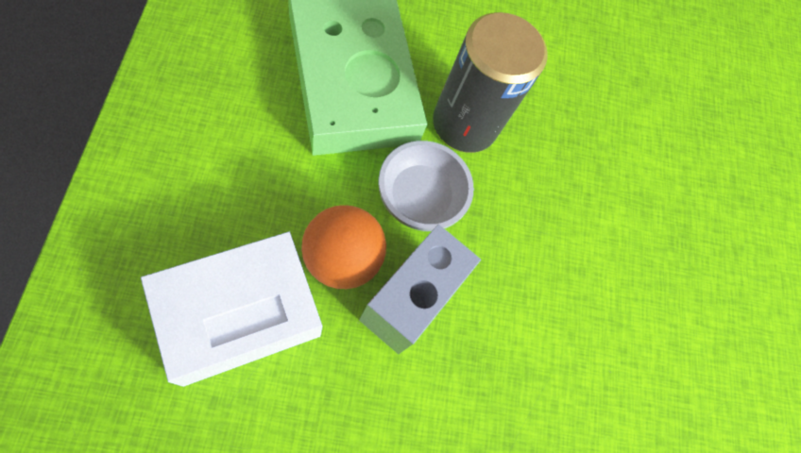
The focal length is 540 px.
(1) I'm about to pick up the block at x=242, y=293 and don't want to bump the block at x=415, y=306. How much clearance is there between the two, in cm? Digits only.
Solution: 3
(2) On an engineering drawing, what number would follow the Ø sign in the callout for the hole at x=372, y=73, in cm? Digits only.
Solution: 5
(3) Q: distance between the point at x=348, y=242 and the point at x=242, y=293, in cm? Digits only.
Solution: 8
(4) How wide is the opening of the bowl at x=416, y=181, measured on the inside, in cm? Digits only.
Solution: 8
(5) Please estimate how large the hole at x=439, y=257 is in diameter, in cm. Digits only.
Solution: 2
